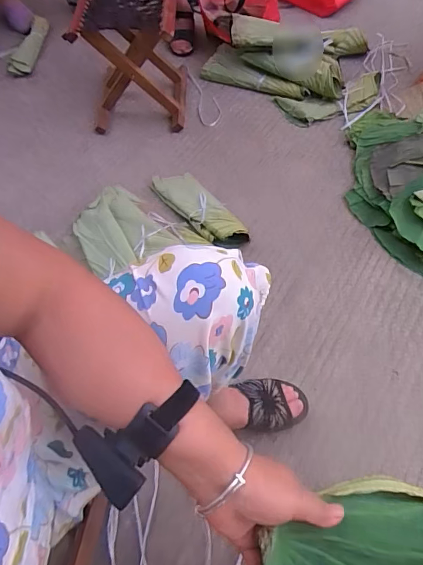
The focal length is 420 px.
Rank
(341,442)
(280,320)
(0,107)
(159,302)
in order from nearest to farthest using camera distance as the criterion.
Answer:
(159,302)
(341,442)
(280,320)
(0,107)

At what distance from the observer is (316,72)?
1242mm

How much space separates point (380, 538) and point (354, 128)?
3.609 ft

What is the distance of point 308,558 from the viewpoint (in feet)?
1.32

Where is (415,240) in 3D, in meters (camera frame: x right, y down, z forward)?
(0.475, -0.101, 0.955)

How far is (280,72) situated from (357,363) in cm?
95.6

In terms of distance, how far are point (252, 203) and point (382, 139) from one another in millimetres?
437

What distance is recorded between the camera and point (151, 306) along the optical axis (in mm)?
406

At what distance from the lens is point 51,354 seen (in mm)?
363

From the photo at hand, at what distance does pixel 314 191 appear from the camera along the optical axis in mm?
1119

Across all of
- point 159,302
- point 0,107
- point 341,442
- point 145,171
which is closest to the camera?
point 159,302

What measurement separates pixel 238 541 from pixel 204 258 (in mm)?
254

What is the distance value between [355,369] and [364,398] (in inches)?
2.29

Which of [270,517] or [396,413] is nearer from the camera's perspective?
[270,517]

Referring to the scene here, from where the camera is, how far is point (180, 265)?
410 mm

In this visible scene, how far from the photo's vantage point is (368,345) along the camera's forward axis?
0.90 m

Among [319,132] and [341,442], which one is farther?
[319,132]

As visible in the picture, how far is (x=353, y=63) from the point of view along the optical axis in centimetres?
144.0

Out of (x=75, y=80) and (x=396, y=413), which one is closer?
(x=396, y=413)

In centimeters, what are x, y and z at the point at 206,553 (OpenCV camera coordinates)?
(-0.6, 43.7, 74.7)

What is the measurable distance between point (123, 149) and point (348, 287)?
0.78 metres

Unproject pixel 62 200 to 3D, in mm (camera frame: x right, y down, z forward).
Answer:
(-422, -238, 1196)

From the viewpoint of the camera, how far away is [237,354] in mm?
470
